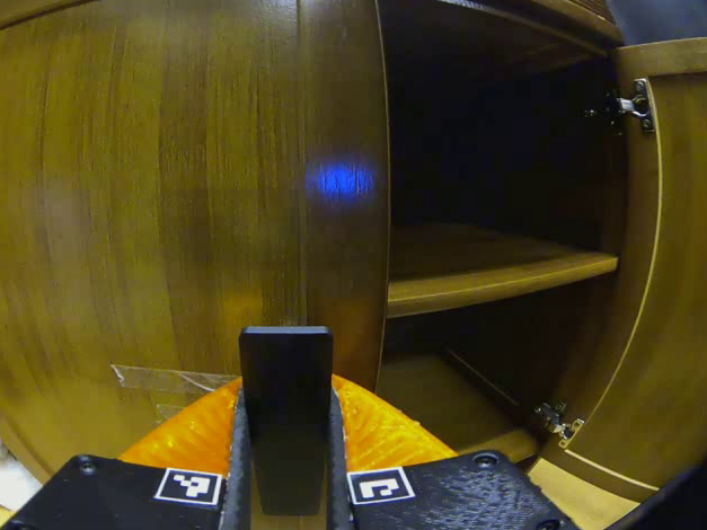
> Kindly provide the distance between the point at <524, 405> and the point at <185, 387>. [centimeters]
40.9 centimeters
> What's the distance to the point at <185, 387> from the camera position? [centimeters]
15.4 centimeters
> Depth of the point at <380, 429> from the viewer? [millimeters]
101 millimeters
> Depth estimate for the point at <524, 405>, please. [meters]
0.395 meters
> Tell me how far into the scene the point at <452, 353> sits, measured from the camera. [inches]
23.4 inches
